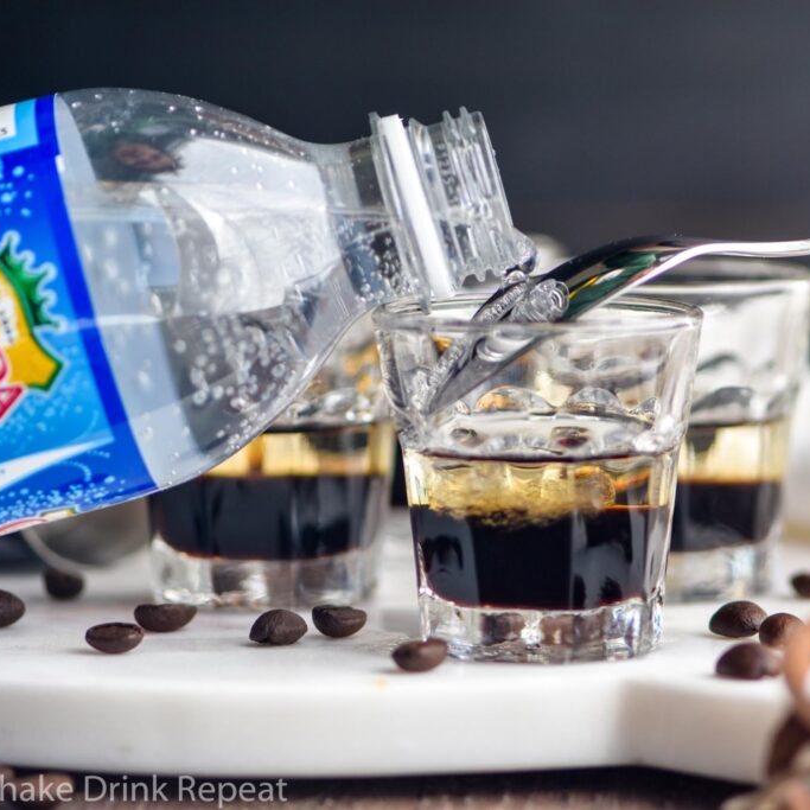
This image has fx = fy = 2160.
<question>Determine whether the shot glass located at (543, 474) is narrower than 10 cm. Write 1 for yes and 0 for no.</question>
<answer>1</answer>
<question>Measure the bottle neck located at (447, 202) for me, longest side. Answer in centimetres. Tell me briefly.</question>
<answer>3.2 cm end to end.</answer>
